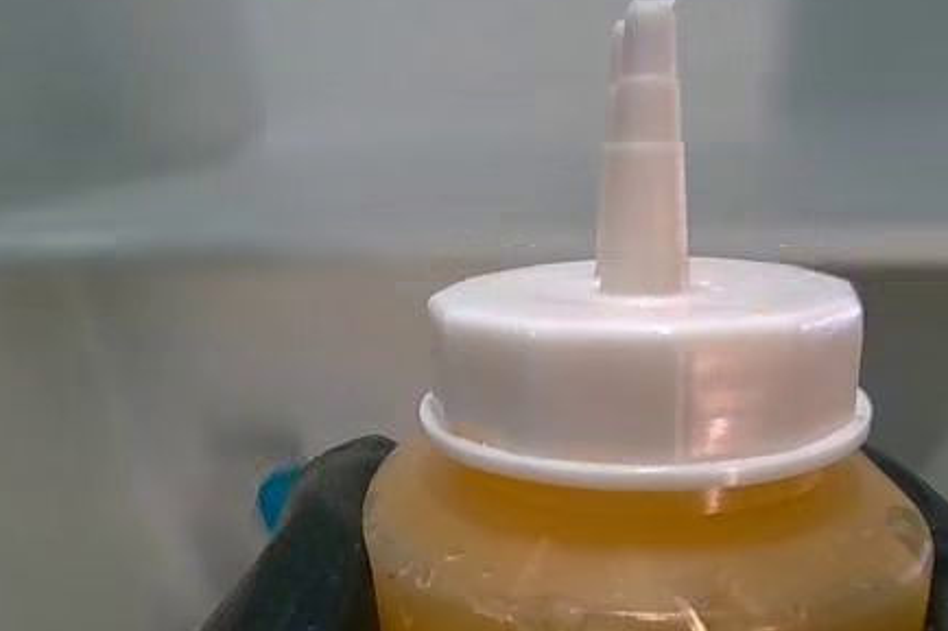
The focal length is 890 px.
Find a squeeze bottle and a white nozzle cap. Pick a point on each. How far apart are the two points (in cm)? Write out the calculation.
Squeeze bottle: pixel (654, 577), depth ≈ 5.8 cm
White nozzle cap: pixel (645, 367), depth ≈ 5.7 cm
Offset across the image ≈ 1.4 cm
Depth offset = 5.8 - 5.7 = 0.1 cm
Total distance = √(offset across the image² + depth offset²) = √(1.4² + 0.1²) = 1.4 cm
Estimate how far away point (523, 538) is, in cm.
6.1
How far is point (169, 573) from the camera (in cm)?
37.8
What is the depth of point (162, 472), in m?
0.353
